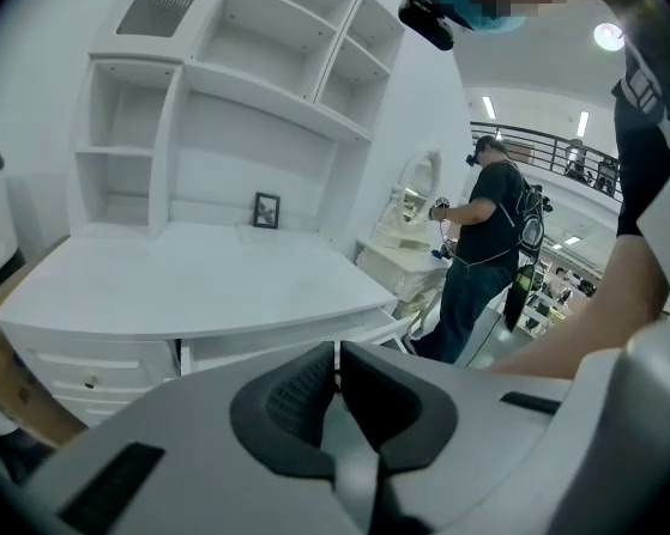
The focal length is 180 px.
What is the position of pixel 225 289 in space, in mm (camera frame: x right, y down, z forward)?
(-248, 52, 380)

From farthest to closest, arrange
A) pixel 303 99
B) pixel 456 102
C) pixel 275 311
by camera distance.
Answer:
pixel 456 102
pixel 303 99
pixel 275 311

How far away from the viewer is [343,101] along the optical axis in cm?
71.0

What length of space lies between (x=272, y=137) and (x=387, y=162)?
785 millimetres

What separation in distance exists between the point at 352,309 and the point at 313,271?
0.202 meters

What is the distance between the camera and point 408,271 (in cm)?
101.3

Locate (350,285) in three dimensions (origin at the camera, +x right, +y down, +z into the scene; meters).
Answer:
(0.051, 0.059, 0.593)

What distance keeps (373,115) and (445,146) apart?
1.264m

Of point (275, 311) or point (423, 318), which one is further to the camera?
point (423, 318)

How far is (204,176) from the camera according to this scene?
0.603 m

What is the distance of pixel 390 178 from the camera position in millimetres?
1188

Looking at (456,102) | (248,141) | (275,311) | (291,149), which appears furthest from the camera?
(456,102)

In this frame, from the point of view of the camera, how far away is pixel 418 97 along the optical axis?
0.935m

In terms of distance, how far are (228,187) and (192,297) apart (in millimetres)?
575

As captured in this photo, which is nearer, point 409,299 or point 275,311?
point 275,311

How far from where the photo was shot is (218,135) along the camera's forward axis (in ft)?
1.811

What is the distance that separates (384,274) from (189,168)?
116.8 centimetres

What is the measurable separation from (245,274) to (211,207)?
453 mm

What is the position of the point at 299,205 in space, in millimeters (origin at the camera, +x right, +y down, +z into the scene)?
(-190, -327, 909)

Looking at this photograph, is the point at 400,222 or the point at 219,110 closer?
the point at 219,110

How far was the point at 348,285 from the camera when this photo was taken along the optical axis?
58.6cm

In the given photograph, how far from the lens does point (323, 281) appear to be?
1.831ft

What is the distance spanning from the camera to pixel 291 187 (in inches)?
33.09
